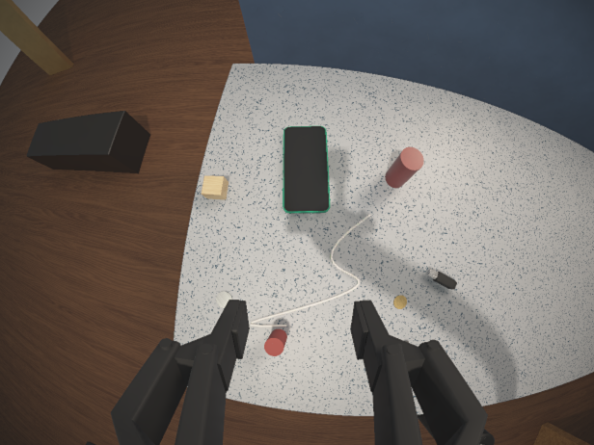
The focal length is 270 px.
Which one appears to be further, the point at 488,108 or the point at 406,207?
the point at 488,108

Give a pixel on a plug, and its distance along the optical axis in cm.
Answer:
(442, 278), 35.4 cm

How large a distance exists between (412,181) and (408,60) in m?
0.362

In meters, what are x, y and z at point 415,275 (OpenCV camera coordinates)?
(0.178, 0.081, 0.371)

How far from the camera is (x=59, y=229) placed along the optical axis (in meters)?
1.197

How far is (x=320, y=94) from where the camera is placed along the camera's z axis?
0.432 metres

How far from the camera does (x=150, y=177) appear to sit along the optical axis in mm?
1218

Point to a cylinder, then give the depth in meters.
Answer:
(276, 342), 0.311 meters

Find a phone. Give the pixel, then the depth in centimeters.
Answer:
[306,170], 39.8 centimeters

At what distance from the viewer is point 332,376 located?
349 mm

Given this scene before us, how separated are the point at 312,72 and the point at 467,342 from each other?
54.5cm

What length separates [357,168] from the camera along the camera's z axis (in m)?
0.405

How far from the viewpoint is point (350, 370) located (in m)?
0.350

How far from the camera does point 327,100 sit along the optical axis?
16.91 inches

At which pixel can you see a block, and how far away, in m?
(215, 187), 0.378 m

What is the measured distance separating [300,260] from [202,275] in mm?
150

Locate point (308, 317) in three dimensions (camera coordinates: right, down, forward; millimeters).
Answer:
(16, 136, 368)

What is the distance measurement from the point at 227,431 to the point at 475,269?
50.05 inches

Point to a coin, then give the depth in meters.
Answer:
[223,299], 0.375 meters

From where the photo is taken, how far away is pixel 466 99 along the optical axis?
42.4 centimetres

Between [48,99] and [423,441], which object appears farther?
[48,99]
